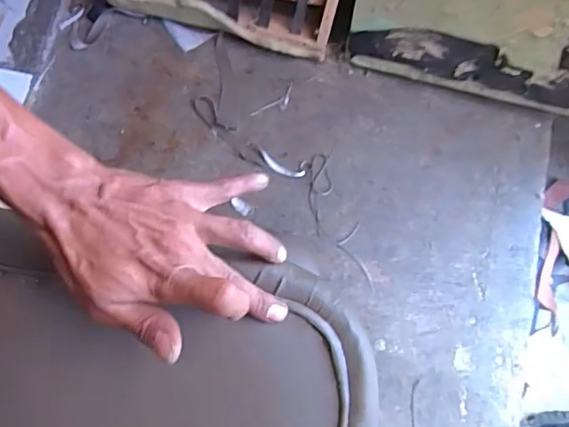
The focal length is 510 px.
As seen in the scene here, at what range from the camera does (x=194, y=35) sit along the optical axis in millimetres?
1229

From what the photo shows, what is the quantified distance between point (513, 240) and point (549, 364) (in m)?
0.293

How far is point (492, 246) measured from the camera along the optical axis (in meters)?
1.159

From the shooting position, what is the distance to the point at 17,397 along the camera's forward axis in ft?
1.212

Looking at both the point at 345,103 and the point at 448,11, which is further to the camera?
the point at 345,103

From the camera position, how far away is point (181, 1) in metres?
1.151

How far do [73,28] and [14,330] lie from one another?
104.4 centimetres

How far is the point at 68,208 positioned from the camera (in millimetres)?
306

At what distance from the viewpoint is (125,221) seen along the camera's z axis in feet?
1.021

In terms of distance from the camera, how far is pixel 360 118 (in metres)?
1.213

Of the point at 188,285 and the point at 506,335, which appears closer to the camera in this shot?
the point at 188,285

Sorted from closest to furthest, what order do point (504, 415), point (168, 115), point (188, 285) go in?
1. point (188, 285)
2. point (504, 415)
3. point (168, 115)

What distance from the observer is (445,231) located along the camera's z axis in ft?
3.835

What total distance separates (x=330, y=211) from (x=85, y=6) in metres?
0.792

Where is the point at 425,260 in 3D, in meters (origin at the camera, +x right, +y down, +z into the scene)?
(0.300, 0.101, 1.148)

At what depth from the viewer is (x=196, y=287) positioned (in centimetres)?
30.5

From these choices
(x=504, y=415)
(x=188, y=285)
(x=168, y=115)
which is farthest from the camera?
(x=168, y=115)

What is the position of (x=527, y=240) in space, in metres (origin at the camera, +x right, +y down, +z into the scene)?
(0.522, 0.056, 1.177)

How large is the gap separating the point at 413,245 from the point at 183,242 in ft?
2.982

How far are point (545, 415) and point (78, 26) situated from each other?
1.395 meters

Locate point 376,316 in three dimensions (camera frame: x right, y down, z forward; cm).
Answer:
(18.9, 21.5, 110.8)

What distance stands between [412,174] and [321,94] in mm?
281
